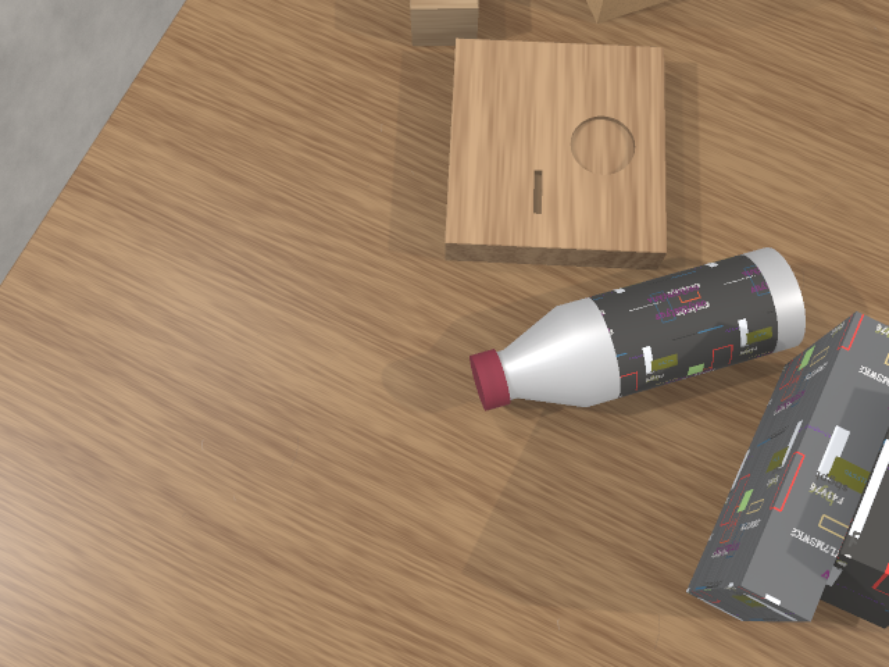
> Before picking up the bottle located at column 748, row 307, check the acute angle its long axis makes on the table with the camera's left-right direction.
approx. 16 degrees
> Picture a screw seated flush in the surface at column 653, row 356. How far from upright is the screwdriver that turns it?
approx. 37 degrees
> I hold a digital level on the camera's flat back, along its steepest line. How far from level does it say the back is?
approx. 16 degrees
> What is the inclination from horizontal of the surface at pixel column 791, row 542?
approx. 0 degrees
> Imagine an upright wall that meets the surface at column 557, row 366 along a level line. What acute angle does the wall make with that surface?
approx. 60 degrees
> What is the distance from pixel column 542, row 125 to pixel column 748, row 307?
approx. 15 cm
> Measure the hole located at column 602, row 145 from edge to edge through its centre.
approx. 4 cm
